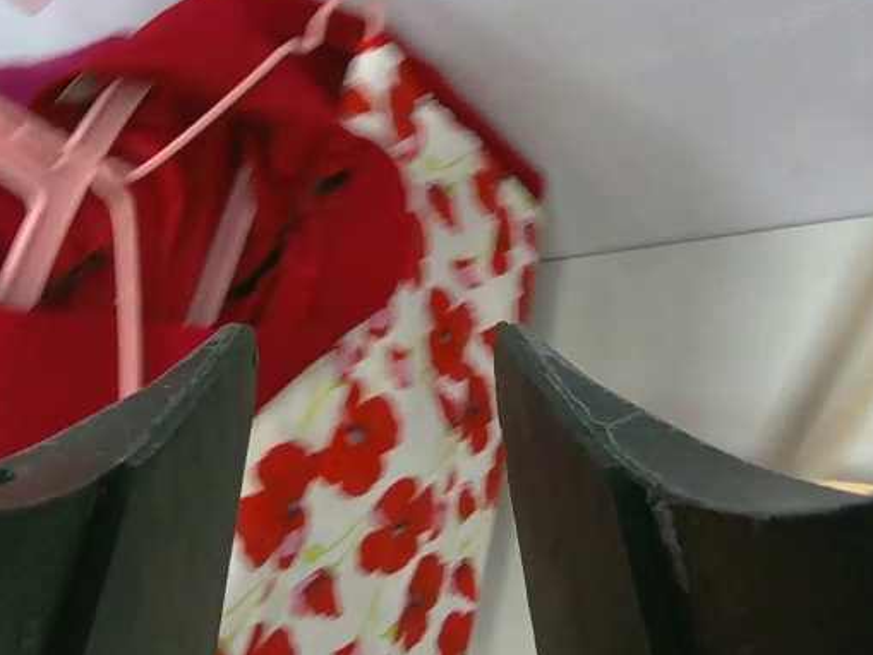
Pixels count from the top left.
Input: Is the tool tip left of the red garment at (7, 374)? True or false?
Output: False.
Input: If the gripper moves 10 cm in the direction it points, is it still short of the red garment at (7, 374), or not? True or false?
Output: False.
